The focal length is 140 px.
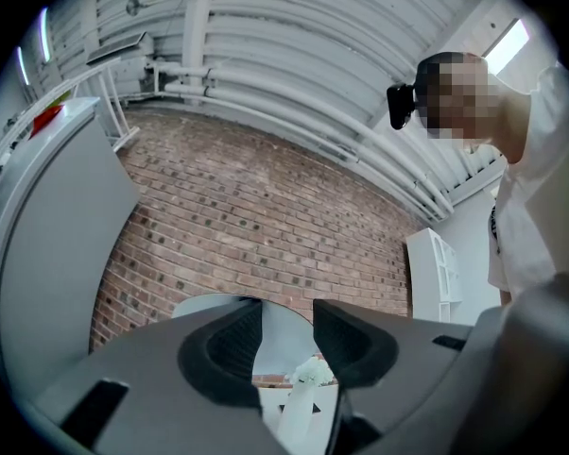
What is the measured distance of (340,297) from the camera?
30.95 inches

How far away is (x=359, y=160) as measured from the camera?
127.4 cm

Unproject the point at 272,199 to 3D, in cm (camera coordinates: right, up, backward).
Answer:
(-7.8, 18.4, -92.4)

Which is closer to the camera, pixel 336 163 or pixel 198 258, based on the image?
pixel 198 258

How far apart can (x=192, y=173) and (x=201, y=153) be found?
0.210m

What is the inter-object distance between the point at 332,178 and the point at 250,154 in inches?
29.32

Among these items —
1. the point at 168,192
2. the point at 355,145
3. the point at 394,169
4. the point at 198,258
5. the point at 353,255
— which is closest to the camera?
the point at 198,258

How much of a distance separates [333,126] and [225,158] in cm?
111.0

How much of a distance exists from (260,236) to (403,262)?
1.356 meters

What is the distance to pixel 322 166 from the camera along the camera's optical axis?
1.269m

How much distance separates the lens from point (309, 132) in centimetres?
113.8

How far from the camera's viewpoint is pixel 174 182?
74.8cm

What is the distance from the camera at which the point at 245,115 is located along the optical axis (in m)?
1.176

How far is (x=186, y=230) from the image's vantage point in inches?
26.40

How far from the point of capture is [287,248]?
0.815 metres

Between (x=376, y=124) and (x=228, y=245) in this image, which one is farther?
(x=376, y=124)

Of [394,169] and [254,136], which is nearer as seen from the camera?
[254,136]

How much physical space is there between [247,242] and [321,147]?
4.141 feet

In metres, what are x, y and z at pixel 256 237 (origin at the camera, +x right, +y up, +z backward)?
(-0.156, -0.055, -0.784)

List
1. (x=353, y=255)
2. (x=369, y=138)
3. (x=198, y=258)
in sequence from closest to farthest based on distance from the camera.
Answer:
1. (x=198, y=258)
2. (x=353, y=255)
3. (x=369, y=138)

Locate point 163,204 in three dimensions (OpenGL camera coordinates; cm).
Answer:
(-70.2, 13.7, -67.5)

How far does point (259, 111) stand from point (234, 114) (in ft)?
1.163

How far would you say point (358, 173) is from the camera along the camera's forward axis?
4.770ft
